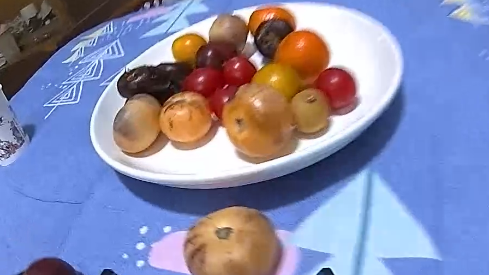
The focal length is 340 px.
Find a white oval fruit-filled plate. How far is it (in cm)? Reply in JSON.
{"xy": [375, 110], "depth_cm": 17.3}
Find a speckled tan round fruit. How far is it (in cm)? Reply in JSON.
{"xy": [232, 249], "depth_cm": 15.2}
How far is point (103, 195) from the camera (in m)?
0.256
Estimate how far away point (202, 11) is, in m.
0.458
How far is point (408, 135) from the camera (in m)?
0.201
